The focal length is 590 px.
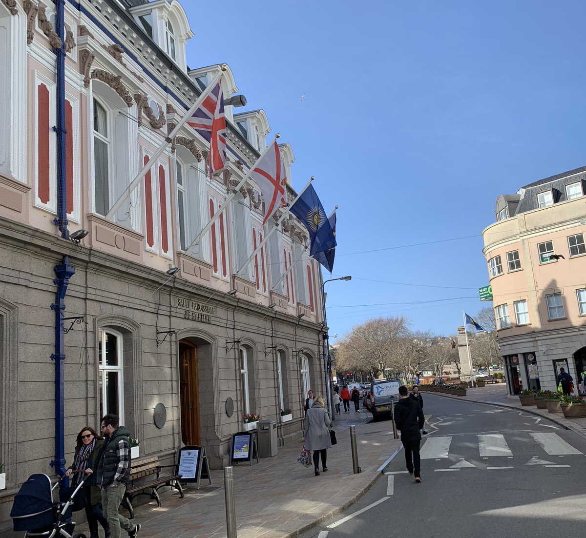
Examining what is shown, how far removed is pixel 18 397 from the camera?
351 inches

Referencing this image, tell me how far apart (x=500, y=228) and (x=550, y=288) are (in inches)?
210

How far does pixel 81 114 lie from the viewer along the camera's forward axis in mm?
11836

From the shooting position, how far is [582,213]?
3672 cm

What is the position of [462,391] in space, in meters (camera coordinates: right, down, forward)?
(12.79, 9.27, 44.66)

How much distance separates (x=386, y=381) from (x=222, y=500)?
18.7 meters

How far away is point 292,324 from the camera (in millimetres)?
24875

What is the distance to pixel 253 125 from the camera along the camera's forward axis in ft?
81.0

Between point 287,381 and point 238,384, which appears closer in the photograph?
point 238,384

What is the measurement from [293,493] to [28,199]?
6937mm

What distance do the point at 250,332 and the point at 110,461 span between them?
38.9ft

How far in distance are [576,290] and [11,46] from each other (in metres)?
34.8

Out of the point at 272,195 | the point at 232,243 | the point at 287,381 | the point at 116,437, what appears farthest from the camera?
the point at 287,381

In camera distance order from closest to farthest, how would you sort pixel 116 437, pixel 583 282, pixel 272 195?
pixel 116 437, pixel 272 195, pixel 583 282

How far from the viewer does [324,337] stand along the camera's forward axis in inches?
1244

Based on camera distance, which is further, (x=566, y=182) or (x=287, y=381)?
(x=566, y=182)

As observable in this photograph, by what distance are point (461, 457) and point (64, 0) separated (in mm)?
12794

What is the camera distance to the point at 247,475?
558 inches

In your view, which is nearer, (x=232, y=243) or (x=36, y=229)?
(x=36, y=229)

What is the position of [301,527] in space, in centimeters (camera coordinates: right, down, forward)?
(11, 348, 795)

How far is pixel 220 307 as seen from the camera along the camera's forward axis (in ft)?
56.9

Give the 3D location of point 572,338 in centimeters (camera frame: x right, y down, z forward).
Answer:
(1687, 422, 3572)

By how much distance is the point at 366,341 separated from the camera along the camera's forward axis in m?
79.4
